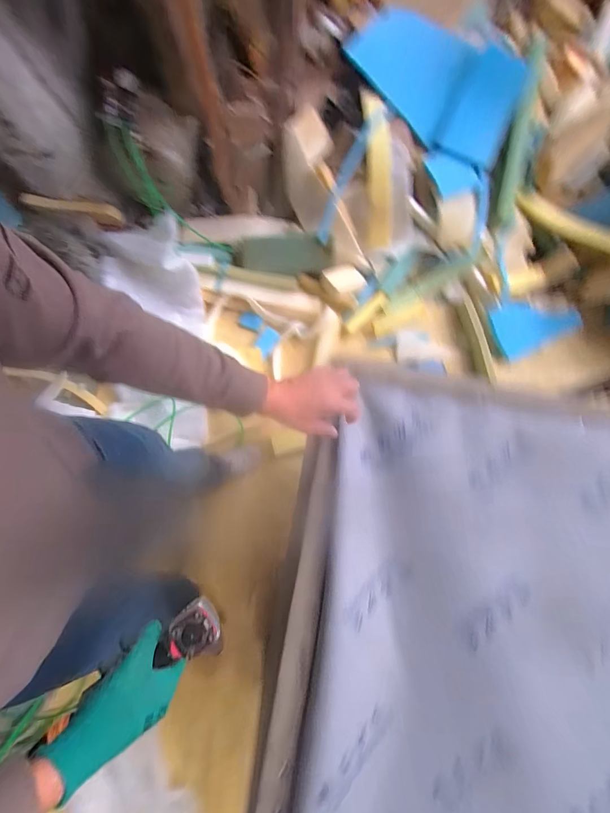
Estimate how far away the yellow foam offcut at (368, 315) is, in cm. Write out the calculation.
Edge pixels: (346, 332), (385, 294)
Physical span: about 22.7 cm
Span in the image = sqrt((385 - 346)^2 + (332 - 294)^2) = 54 px
Focal length: about 330 px
Depth = focal length * physical span / span in the image = 330 * 22.7 / 54 = 138.7 cm
